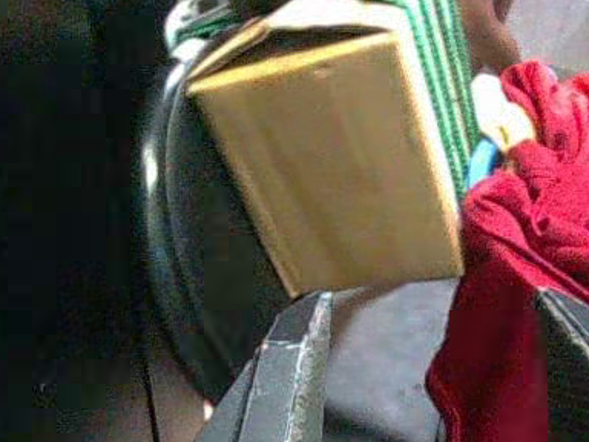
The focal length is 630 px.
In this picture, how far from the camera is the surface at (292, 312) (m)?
Around 0.100 m.

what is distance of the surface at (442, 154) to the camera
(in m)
0.359 m.

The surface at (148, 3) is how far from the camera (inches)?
Depth: 16.6 in.

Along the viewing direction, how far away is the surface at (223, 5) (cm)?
Close to 37.9 cm.

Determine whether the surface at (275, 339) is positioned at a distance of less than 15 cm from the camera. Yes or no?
Yes.

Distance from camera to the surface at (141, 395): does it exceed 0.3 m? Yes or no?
Yes.

